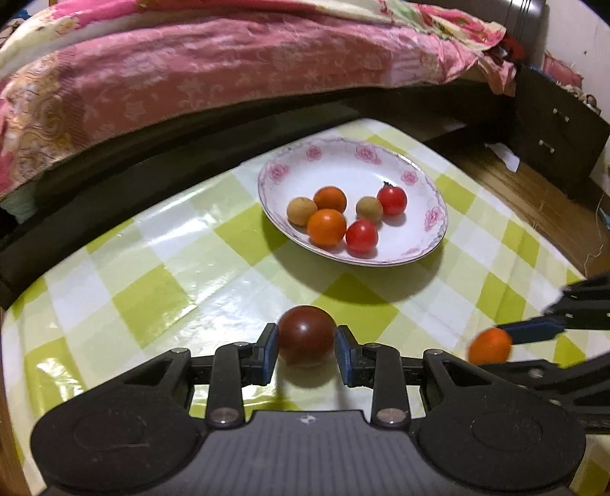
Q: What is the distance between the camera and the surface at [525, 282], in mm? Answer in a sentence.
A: The surface at [525, 282] lies at roughly 243 millimetres from the camera.
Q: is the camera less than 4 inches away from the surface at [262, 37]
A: nope
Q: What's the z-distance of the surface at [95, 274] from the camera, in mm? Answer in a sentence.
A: The surface at [95, 274] has a depth from the camera of 197 millimetres.
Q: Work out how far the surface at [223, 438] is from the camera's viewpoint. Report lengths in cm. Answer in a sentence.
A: The surface at [223, 438] appears at a camera distance of 5.3 centimetres.
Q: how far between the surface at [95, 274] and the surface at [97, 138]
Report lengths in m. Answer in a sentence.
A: The vector from the surface at [95, 274] to the surface at [97, 138] has a length of 0.124 metres.
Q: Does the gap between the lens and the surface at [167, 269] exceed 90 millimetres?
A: yep
